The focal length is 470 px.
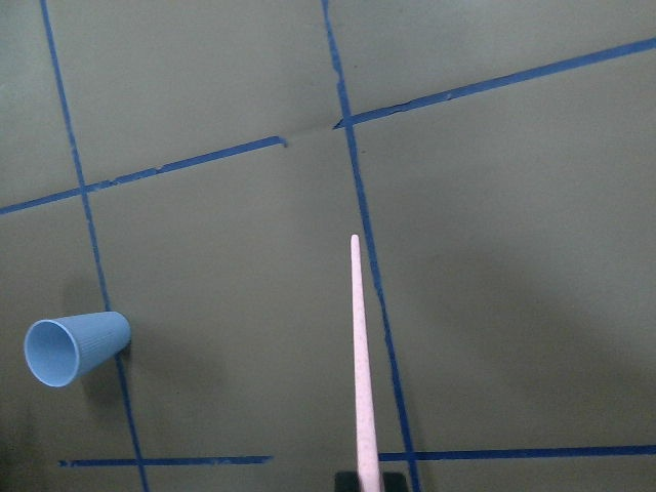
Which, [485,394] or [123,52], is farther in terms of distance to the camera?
[123,52]

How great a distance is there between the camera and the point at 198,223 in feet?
2.009

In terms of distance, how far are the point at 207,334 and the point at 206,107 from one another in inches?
11.50

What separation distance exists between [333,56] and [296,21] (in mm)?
63

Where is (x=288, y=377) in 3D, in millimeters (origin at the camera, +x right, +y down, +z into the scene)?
(-51, 167, 593)

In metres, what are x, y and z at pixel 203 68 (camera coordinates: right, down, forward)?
(-0.156, -0.219, 0.590)

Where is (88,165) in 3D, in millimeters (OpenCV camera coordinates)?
(-333, -109, 655)

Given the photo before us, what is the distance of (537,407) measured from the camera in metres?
0.508

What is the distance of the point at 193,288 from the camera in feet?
2.044

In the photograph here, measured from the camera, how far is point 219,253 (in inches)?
23.87

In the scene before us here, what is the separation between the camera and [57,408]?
0.713 metres

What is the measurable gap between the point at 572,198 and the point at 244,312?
0.398 m

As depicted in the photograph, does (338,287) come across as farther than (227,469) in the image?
No

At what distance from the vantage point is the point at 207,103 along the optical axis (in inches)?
23.33

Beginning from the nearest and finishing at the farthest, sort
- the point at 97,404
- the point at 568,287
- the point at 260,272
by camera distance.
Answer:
the point at 568,287 → the point at 260,272 → the point at 97,404

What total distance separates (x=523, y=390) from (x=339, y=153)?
0.330 metres

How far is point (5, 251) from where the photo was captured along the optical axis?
716mm

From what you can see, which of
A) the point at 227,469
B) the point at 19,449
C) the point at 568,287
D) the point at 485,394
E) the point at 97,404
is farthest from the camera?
the point at 19,449

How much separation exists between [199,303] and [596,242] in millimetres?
470

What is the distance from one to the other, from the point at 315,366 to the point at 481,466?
218mm

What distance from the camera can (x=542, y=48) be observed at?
47.6 centimetres

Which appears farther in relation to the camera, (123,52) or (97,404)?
(97,404)

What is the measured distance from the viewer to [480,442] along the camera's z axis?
0.529m
